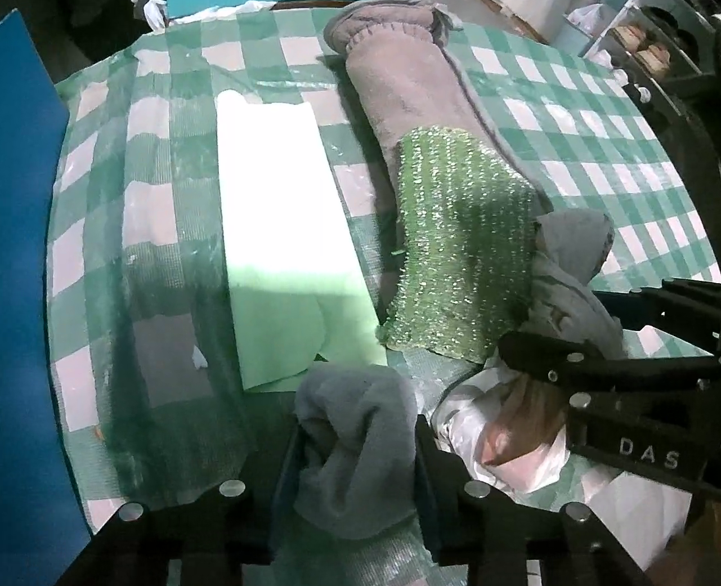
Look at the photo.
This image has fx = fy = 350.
(1) Identify whichever of the bunched grey cloth located at (354, 421) and the pale green folded sheet located at (286, 224) lies farther from the camera.
Solution: the pale green folded sheet
(2) From the glittery green knit cloth located at (456, 235), how far is pixel (472, 99)?
Solution: roughly 4.4 in
(3) Which is the more faraway one, the green-and-white checked tablecloth located at (607, 141) or the glittery green knit cloth located at (456, 235)?
Solution: the green-and-white checked tablecloth
(4) How far does the camera sit from the rolled grey-pink fleece blanket located at (410, 84)?
Solution: roughly 6.3 in
(5) How much distance separates the camera from pixel (559, 383)?
Solution: roughly 4.4 in
